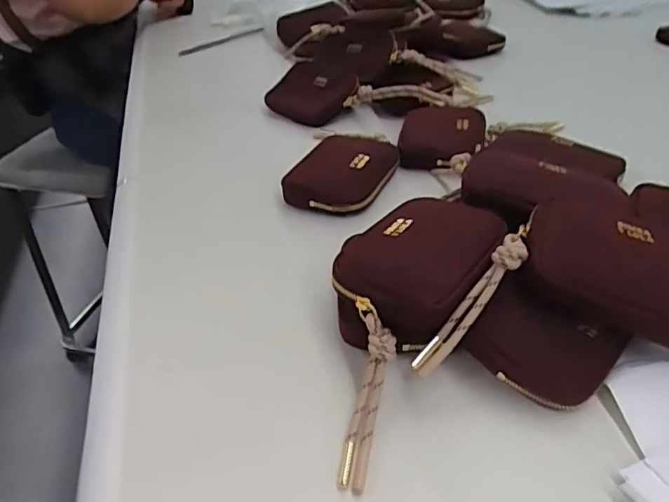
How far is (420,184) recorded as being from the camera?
518 millimetres

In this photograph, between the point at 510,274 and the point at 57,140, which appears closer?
the point at 510,274

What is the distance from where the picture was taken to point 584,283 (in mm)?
314

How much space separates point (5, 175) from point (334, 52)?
0.723 meters

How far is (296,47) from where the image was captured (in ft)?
2.644

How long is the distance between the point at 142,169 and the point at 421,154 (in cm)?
50.4

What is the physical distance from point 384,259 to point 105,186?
2.805 feet

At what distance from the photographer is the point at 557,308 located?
0.314 meters

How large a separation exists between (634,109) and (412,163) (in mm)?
467

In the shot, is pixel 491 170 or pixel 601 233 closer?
pixel 601 233

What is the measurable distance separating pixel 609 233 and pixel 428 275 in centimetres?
11.4

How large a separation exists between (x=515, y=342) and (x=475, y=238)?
0.072m

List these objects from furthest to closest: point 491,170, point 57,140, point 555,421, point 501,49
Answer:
point 57,140, point 501,49, point 491,170, point 555,421

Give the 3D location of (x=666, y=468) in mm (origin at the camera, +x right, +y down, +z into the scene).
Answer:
(158, 103, 264)

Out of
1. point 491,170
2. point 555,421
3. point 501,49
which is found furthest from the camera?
point 501,49

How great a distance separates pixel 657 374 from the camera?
311 mm

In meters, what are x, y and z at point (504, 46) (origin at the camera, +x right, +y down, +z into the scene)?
(0.245, -0.295, 0.802)

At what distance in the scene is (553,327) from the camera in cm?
31.3

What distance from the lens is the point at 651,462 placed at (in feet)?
0.884

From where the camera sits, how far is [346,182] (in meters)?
0.486

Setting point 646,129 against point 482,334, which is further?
point 646,129

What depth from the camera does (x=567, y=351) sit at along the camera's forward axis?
0.310 m

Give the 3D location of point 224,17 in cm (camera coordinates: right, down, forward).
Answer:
(-19.5, -41.4, 98.8)
